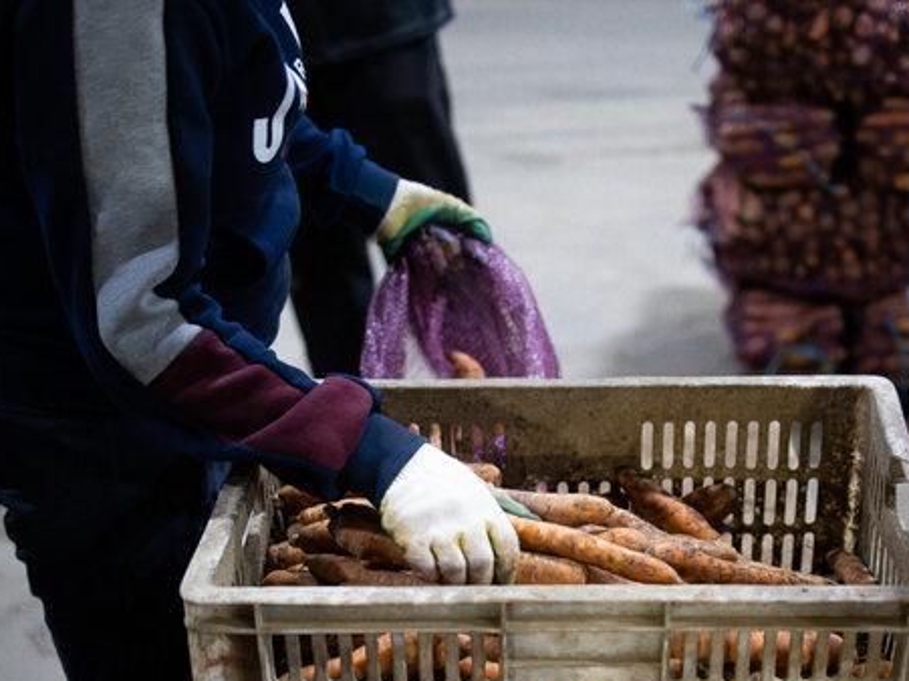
What's the depth of the purple mesh bag @ [454, 313] in this frame? Tell me briefly. -> Looks like 1.92 m.
What's the depth of the white plastic crate @ [593, 643] in this frame? Tell me briefly. -> Looks like 1.34 m.
What's the depth of the surface at [27, 337] in this frame? Tell me briefly. -> Looks like 1.55 m.
What's the depth of the surface at [162, 248] in this frame? Tell me briefly. -> Looks like 1.38 m.
What's the depth of the surface at [307, 609] in this frame? Tell me briefly. -> Looks like 1.31 m.
What's the depth of the surface at [539, 407] in this frame? Tell me briefly. -> Looks like 1.65 m.
